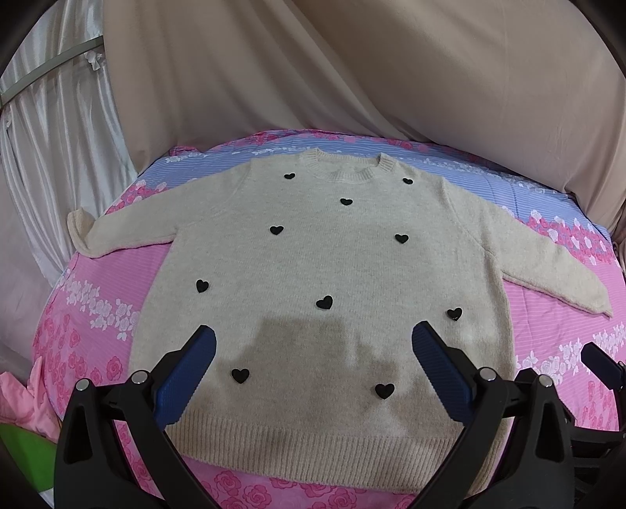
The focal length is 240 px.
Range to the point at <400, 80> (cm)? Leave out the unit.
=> 37.5
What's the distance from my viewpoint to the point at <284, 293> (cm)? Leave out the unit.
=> 29.1
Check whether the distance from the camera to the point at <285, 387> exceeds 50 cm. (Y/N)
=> N
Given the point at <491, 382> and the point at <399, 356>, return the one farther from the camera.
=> point at <399, 356>
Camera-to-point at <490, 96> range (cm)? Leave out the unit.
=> 30.6
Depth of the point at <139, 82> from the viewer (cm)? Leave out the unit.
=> 38.7
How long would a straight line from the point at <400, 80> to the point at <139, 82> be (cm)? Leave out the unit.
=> 63.2
